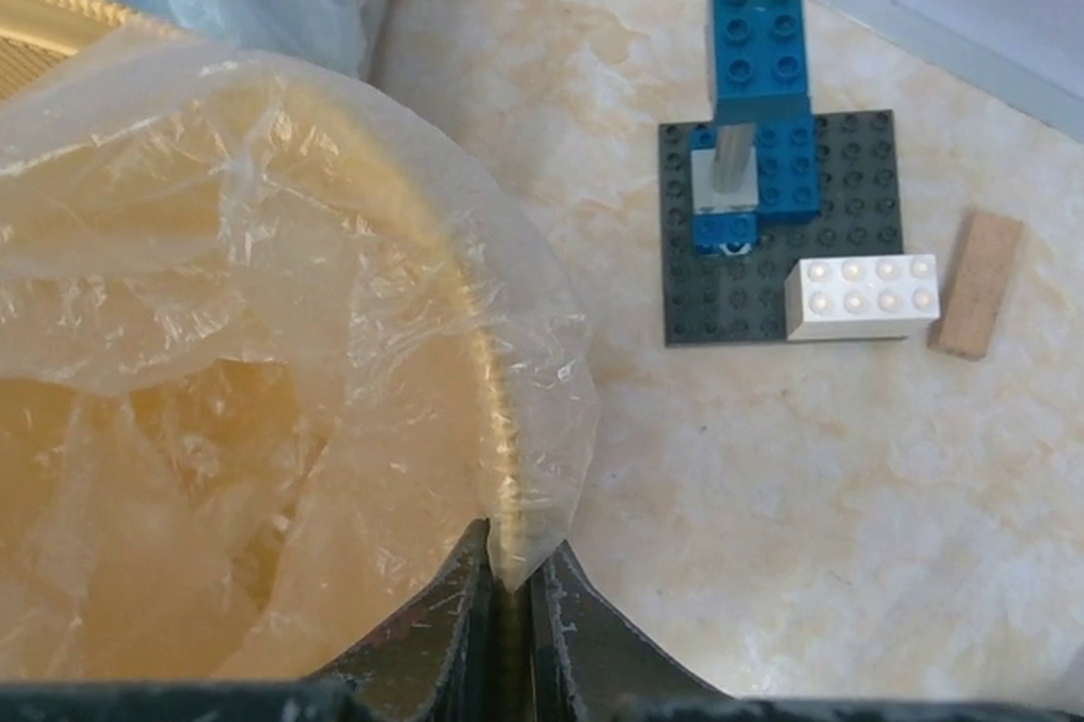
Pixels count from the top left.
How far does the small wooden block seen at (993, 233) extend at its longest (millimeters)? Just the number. 78
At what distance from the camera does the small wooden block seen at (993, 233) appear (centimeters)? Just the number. 39.8
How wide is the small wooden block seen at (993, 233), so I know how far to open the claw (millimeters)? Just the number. 29
